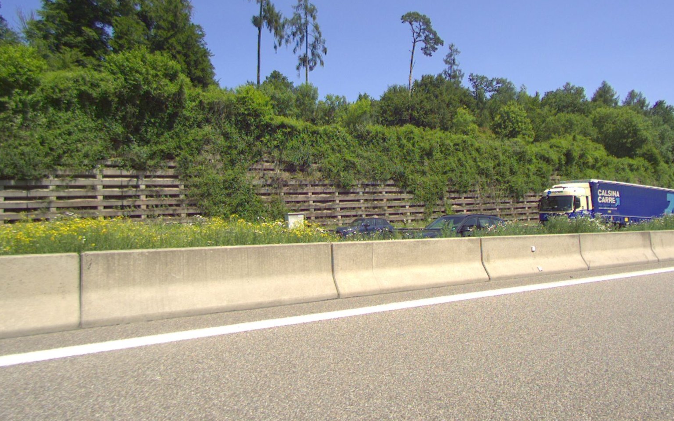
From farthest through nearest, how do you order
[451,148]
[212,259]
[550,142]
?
[550,142]
[451,148]
[212,259]

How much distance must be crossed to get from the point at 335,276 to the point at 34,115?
25.2 metres

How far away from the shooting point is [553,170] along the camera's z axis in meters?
51.6

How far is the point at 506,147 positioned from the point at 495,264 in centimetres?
4152

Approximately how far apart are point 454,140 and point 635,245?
31396 mm

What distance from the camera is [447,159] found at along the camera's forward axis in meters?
41.7

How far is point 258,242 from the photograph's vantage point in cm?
625

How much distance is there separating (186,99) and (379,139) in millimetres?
16740

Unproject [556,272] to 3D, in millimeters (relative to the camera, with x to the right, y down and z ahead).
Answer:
(4644, 1260, 9432)

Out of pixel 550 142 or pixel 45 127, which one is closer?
pixel 45 127

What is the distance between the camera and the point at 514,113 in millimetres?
57812

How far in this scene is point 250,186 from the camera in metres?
30.4

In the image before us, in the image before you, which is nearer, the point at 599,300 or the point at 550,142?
the point at 599,300

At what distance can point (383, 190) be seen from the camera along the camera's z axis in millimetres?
37296

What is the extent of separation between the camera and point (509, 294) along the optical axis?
23.6ft

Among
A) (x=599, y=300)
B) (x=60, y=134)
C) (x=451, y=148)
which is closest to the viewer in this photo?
(x=599, y=300)

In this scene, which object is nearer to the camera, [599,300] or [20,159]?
[599,300]

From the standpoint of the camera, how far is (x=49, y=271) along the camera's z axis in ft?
15.7

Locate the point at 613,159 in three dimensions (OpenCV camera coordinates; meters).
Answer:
(37.49, -6.75, 60.53)

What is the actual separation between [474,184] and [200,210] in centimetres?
2718

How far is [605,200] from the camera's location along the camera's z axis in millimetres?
33014

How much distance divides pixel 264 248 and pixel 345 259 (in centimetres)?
143

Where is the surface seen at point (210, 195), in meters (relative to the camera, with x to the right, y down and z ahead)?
(-8.51, -0.93, 28.64)
